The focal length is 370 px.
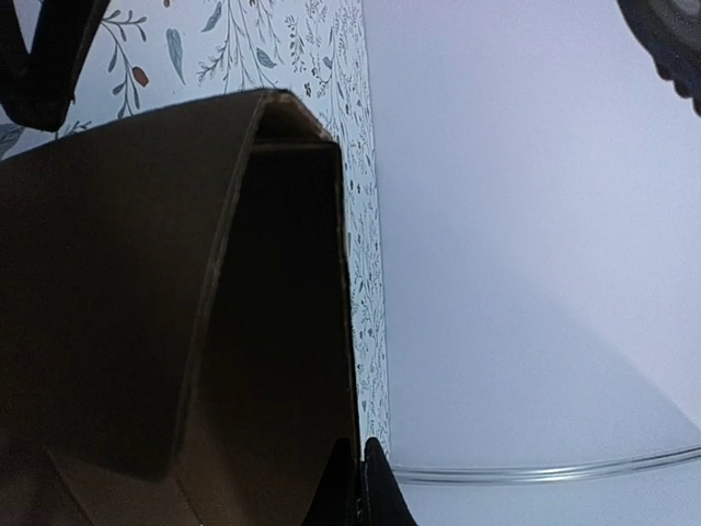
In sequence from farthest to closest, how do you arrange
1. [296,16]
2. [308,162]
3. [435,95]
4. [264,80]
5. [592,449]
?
1. [592,449]
2. [435,95]
3. [296,16]
4. [264,80]
5. [308,162]

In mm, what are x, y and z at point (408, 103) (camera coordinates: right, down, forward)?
(101, -284, 632)

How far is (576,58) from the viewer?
1.743 ft

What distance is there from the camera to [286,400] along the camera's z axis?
0.132 meters

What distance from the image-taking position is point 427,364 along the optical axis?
729 millimetres

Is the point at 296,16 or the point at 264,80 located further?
the point at 296,16

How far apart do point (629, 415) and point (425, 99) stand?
2.671 feet

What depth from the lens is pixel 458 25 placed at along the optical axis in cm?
57.4

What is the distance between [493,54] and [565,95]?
5.98 inches

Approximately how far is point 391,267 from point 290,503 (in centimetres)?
58.0

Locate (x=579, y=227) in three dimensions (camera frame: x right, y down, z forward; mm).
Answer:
(419, -61, 599)

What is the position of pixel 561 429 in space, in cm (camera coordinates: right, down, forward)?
(46.6, 37.5, 68.4)

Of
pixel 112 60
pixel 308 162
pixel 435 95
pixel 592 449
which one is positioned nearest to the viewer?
pixel 308 162

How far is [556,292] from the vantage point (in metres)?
0.634

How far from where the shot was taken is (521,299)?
65.4 centimetres

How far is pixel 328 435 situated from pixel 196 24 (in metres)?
0.220

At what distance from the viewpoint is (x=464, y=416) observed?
734mm

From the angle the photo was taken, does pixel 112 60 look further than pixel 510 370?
No

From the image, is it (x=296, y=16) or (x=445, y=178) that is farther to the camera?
(x=445, y=178)

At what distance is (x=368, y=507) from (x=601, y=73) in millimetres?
761

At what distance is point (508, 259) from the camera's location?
2.121ft

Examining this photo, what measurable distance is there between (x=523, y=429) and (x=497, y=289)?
1.098ft

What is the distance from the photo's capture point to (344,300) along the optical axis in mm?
110
